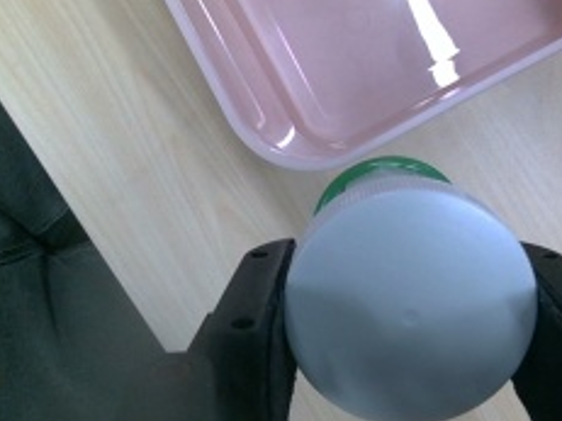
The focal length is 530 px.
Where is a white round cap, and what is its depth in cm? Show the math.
Position in the image: (412, 283)
Edges: (306, 241), (515, 370)
Size in pixels = sqrt((515 - 306)^2 + (370 - 241)^2) = 246 px
Real size ≈ 4.0 cm
Depth = focal length * real size / size in pixels = 530 * 4.0 / 246 = 8.6 cm
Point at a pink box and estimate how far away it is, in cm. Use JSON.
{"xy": [344, 45], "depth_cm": 26.2}
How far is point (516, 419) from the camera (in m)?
0.306
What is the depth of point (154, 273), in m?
0.292
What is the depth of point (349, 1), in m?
0.258
